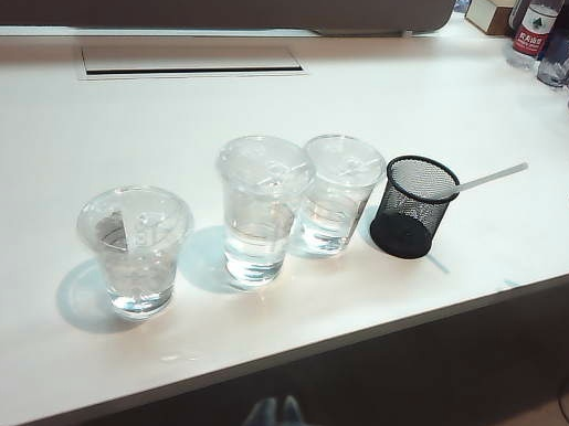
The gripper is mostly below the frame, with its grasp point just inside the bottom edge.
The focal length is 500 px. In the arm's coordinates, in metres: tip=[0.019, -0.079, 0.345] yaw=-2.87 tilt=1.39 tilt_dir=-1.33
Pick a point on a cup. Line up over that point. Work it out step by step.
Cup: pixel (135, 229)
Spot straight below the gripper: below the picture
Gap right in the picture ≈ -0.134 m
Gap up in the picture ≈ 0.298 m
Picture right, in the arm's axes = (cos(yaw), sin(yaw)) = (cos(-2.87), sin(-2.87)) = (-0.963, -0.268)
Picture up, in the arm's axes = (-sin(yaw), cos(yaw)) = (0.268, -0.963)
Move = gap right * picture right + gap up * picture up = -0.134 * (-0.963, -0.268) + 0.298 * (0.268, -0.963) = (0.209, -0.251) m
Target = tip + move = (0.019, -0.079) + (0.209, -0.251) = (0.228, -0.330) m
Distance to move = sqrt(0.209^2 + (-0.251)^2) = 0.327 m
Already lined up (within 0.02 m)? 0.327 >= 0.02, so no
